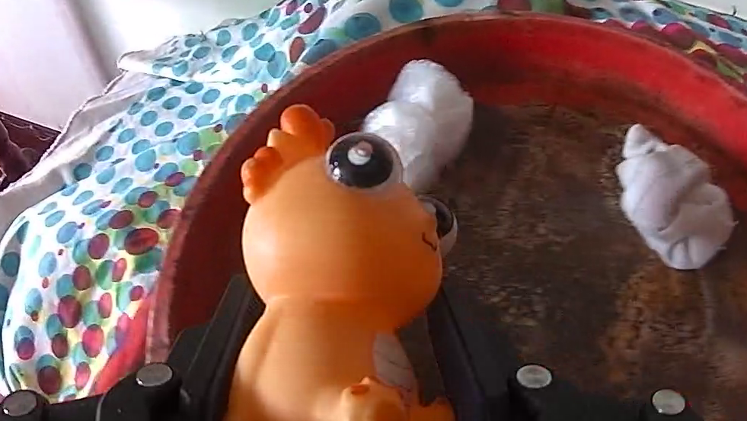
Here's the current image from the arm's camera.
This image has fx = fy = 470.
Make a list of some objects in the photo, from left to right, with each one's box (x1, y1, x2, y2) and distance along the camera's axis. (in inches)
- white plastic bag: [362, 59, 474, 192]; 7.9 in
- white cloth bundle: [616, 124, 735, 270]; 6.5 in

